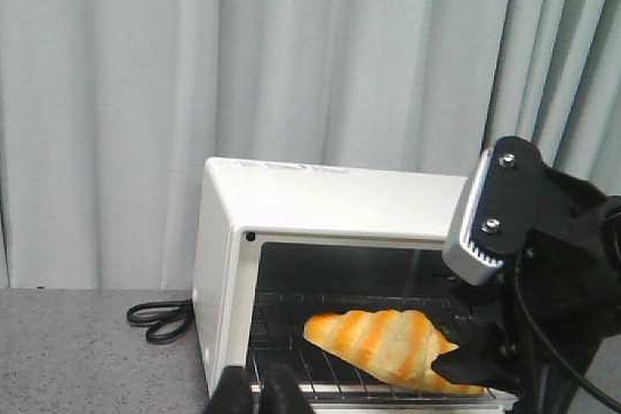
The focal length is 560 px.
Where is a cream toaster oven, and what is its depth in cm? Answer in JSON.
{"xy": [300, 240], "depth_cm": 44.2}
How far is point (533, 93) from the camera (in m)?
0.761
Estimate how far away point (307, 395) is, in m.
0.500
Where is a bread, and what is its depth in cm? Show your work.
Pixel: (393, 345)
Edge pixels: (389, 382), (402, 311)
Apparent size = √((402 - 389)² + (382 - 311)²) = 72 px
True size ≈ 6.4 cm
Depth = focal length · true size / apparent size = 560 · 6.4 / 72 = 49.8 cm
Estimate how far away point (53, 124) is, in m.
0.632
